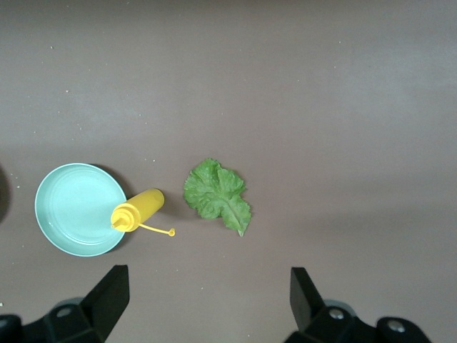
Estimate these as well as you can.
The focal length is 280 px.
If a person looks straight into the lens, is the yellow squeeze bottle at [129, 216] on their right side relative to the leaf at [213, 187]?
yes
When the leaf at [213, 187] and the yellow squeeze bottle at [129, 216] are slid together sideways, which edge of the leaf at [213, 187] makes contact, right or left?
left
